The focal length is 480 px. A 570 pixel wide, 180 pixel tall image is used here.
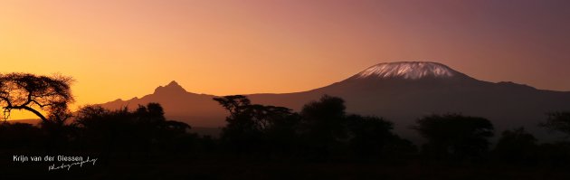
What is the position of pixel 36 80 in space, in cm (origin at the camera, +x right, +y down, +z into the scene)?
(-2197, -88, 4266)

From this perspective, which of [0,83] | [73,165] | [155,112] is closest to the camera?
[73,165]

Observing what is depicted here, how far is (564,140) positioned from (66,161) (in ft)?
177

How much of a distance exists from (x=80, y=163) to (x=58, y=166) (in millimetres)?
2212

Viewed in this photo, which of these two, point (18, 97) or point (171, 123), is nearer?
point (18, 97)

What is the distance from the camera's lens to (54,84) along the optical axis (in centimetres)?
4381

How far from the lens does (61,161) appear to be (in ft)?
116

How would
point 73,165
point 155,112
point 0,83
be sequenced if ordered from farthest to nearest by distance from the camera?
point 155,112 → point 0,83 → point 73,165

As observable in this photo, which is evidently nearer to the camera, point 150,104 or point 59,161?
point 59,161

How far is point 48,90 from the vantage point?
43.2 meters

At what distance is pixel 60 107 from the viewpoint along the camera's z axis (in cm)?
4403

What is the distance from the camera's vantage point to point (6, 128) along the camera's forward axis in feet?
176

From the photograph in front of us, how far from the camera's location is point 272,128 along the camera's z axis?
61.0 meters

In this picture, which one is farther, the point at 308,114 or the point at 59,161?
the point at 308,114

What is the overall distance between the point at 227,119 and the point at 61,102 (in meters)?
24.2

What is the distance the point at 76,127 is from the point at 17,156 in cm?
591

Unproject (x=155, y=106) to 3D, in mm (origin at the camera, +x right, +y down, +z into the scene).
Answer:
(-16456, 2064, 61125)

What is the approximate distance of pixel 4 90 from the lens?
1614 inches

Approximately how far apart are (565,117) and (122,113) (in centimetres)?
4753

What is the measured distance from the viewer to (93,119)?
1587 inches

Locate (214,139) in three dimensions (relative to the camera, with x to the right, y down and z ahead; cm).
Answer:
(-978, 694, 6725)

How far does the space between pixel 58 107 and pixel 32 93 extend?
8.40 ft

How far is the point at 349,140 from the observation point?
214 feet
